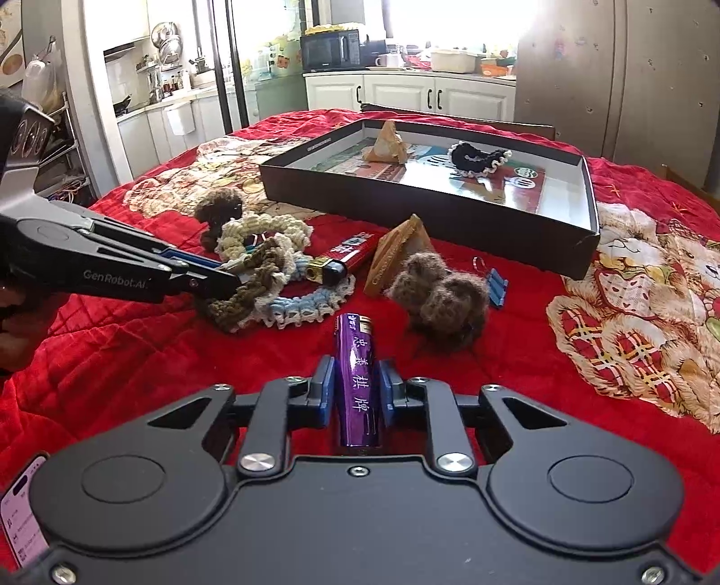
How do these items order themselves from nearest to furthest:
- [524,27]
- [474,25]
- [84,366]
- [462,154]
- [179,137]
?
[84,366]
[462,154]
[524,27]
[474,25]
[179,137]

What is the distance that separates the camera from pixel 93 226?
162 mm

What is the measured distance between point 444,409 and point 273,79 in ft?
7.953

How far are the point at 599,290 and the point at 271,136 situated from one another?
1.890 ft

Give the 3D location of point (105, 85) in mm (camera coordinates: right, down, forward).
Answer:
(-1107, -864, 955)

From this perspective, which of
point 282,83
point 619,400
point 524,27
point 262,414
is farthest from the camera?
point 282,83

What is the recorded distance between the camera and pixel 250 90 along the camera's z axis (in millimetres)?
1865

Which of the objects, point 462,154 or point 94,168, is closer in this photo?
point 462,154

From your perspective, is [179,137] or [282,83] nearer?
[282,83]

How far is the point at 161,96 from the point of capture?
2.852 meters

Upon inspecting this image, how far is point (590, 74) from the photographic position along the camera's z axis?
2.792 feet

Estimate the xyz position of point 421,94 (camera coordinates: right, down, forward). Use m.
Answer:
(0.353, -1.046, 1.633)

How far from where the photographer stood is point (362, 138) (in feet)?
1.542

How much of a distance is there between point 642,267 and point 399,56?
1979 mm

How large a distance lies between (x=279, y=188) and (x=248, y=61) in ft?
6.570

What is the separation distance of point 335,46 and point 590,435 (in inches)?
87.66

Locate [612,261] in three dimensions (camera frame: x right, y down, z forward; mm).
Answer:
(221, -19, 229)

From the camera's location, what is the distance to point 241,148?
1.751 ft

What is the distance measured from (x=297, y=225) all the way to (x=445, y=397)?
0.196m

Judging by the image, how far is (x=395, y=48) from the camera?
173.3 centimetres

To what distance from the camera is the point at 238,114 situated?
69.92 inches

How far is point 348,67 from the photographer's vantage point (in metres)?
1.747

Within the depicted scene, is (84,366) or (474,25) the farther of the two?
(474,25)
